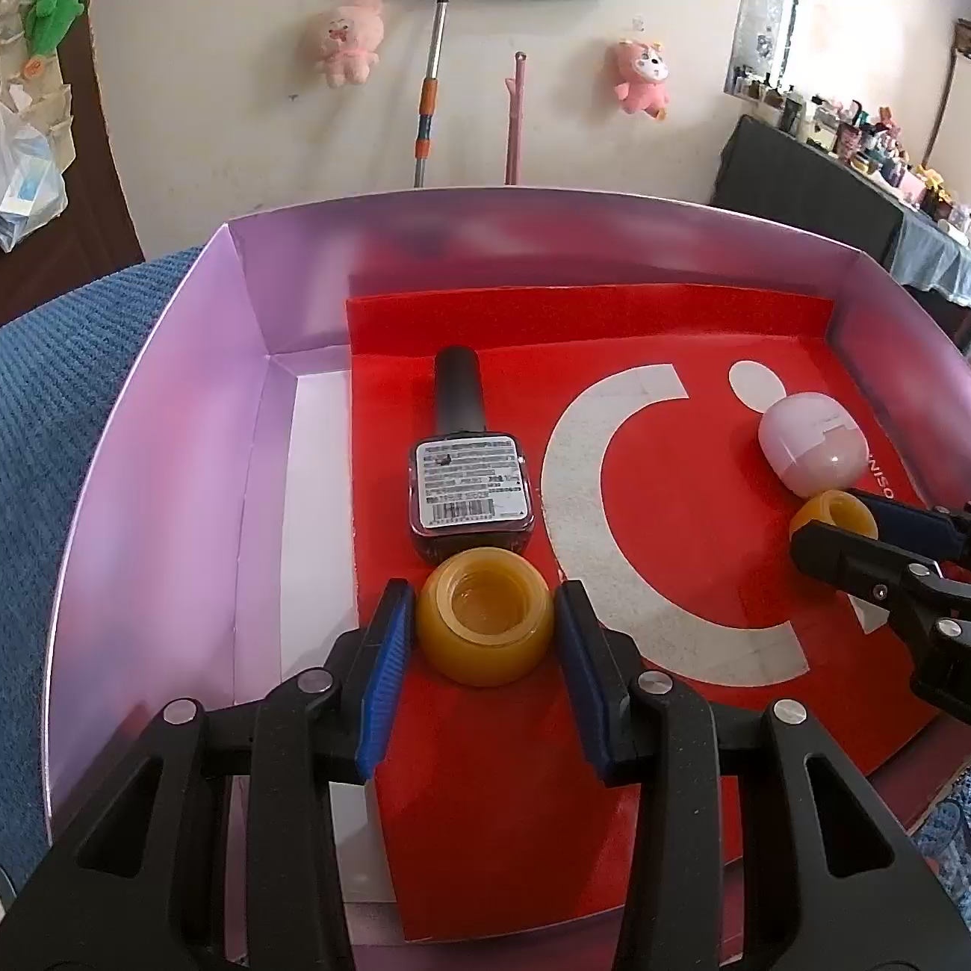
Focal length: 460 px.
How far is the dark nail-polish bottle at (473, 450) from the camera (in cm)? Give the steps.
Actual size ~ 3.2 cm
Edges: (410, 459), (518, 445)
Size in pixels = sqrt((518 - 410)**2 + (459 - 445)**2) = 109 px
Distance from the camera = focal length * actual size / size in pixels = 460 * 3.2 / 109 = 13.5 cm
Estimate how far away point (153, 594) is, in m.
0.083
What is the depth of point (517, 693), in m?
0.112
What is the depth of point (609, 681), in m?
0.077
